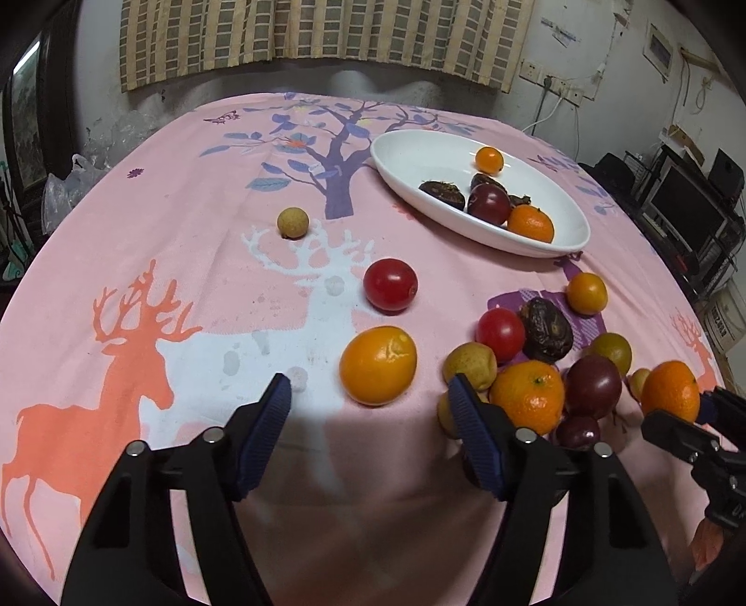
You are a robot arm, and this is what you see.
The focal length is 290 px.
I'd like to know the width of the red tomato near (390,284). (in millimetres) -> approx. 31 mm
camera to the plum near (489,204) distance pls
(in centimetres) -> approx. 21.2 cm
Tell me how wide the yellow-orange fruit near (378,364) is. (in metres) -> approx. 0.037 m
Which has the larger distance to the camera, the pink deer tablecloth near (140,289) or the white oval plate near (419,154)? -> the white oval plate
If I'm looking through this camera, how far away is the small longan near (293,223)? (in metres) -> approx. 0.197 m
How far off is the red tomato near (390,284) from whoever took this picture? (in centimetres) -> approx. 15.8 cm
